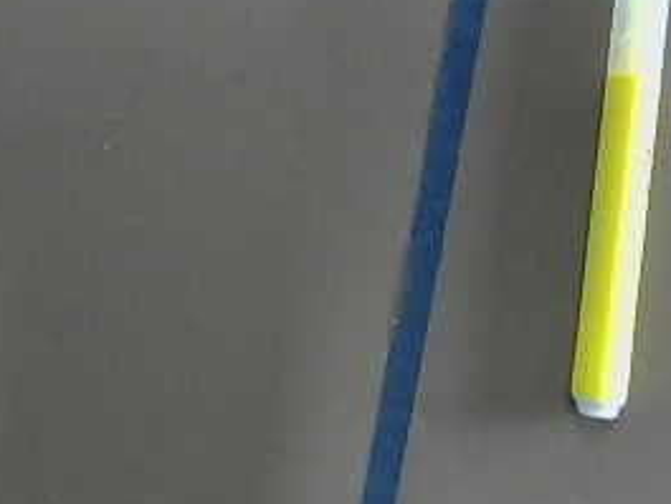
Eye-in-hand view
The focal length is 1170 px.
Q: From the viewpoint of this shot, is the spot at pixel 467,439 under 20 inches away? (Y/N)
A: Y.
Q: How far off is the spot at pixel 327,467 from whoever took this picture?
A: Depth: 13.9 inches.
Q: Not the pixel distance, the real one: how far is the spot at pixel 454,249 from the spot at pixel 49,79?
A: Straight line: 5.1 inches.
